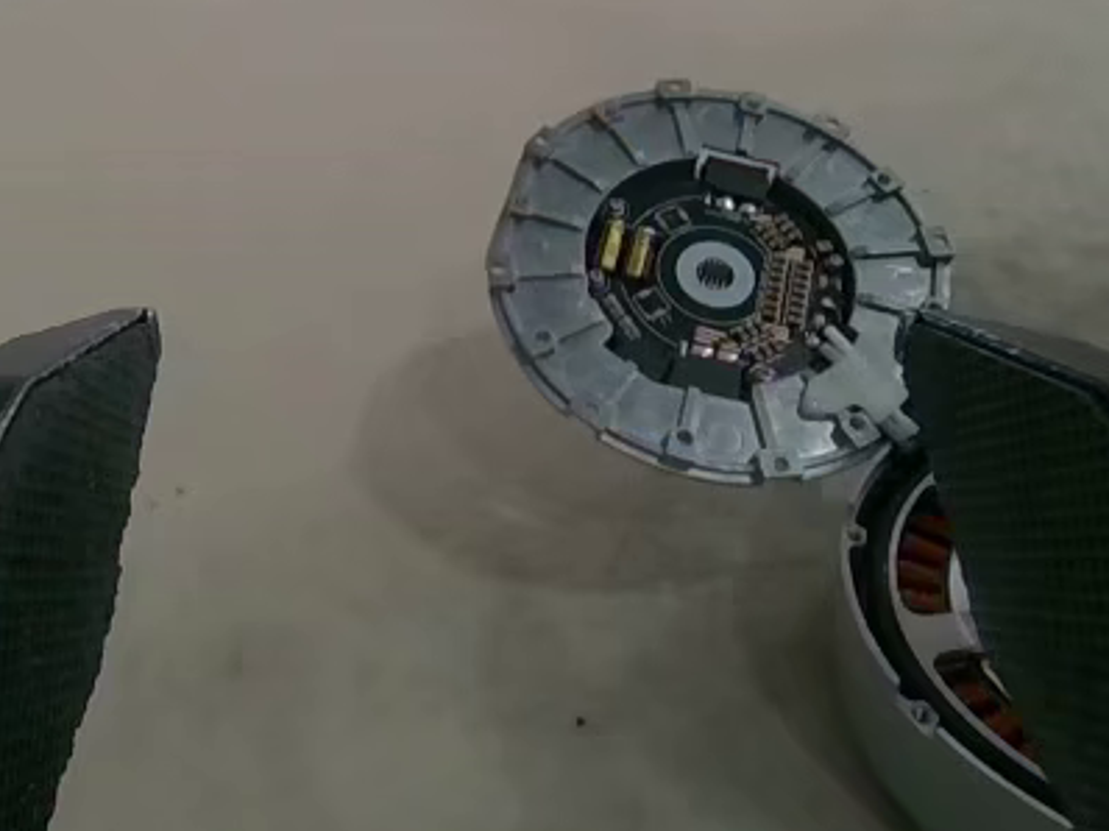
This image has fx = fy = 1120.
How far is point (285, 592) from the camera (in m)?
0.209
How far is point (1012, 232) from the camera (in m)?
0.276
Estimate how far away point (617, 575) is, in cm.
20.0
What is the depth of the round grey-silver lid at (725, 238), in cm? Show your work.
Real span ~ 6.8 cm
Endpoints: (670, 467), (760, 99)
Span in pixels = sqrt((760 - 670)**2 + (467 - 99)**2) = 379 px
Distance = focal length * real span / span in pixels = 1120 * 6.8 / 379 = 20.1 cm
